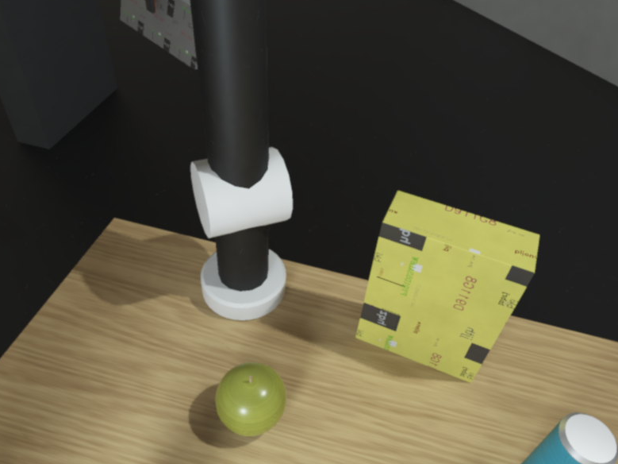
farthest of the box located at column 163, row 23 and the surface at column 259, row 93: the box located at column 163, row 23
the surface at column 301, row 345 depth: 0.67 meters
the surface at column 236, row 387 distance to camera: 0.55 meters
